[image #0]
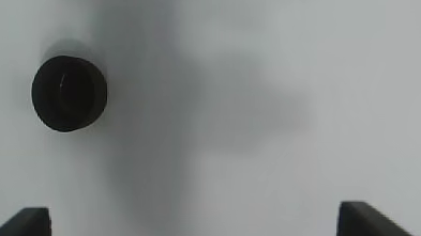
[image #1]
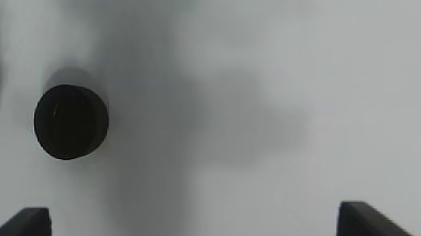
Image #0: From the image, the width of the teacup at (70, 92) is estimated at 4.6 centimeters.
